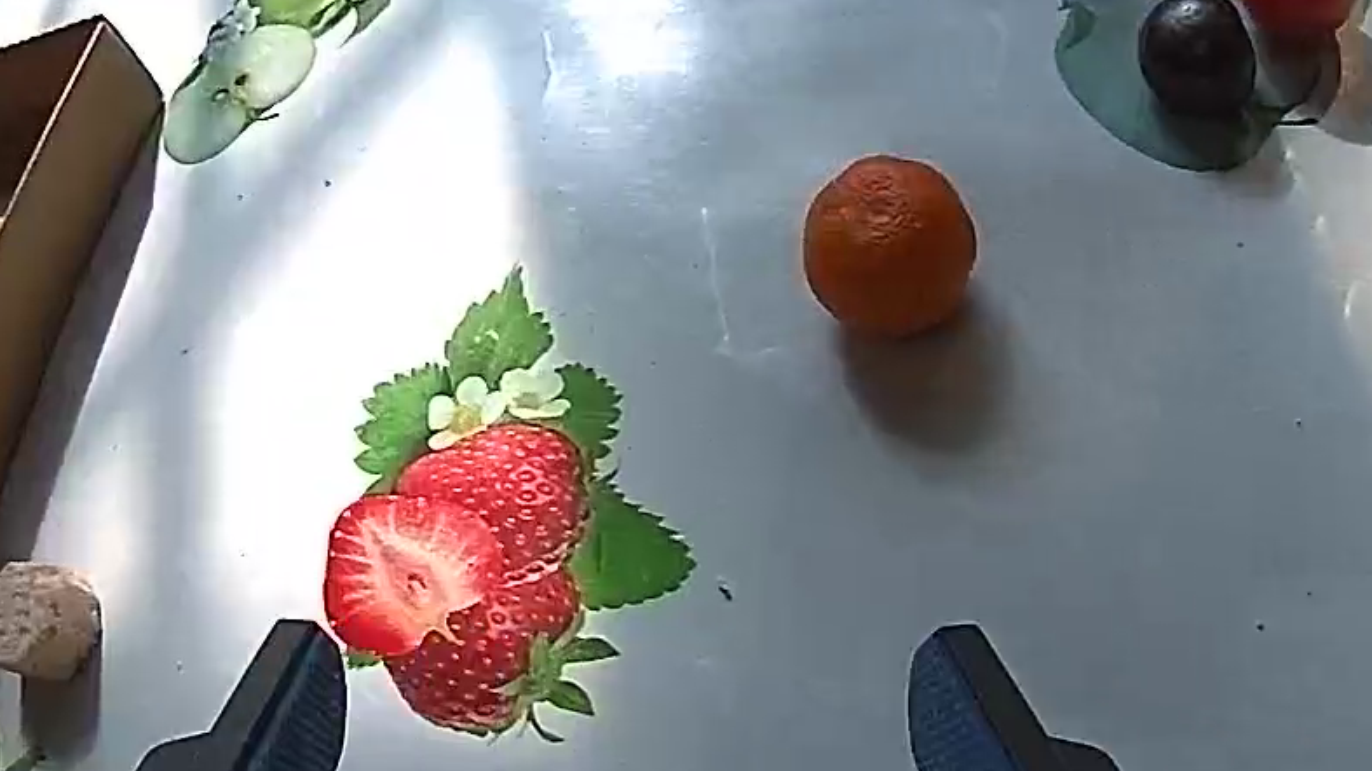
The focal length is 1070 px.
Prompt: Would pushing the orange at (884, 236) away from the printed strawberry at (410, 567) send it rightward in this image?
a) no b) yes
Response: b

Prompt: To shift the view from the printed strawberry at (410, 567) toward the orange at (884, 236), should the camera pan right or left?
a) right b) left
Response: a

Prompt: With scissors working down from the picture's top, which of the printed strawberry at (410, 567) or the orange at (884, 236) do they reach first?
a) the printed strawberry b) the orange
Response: b

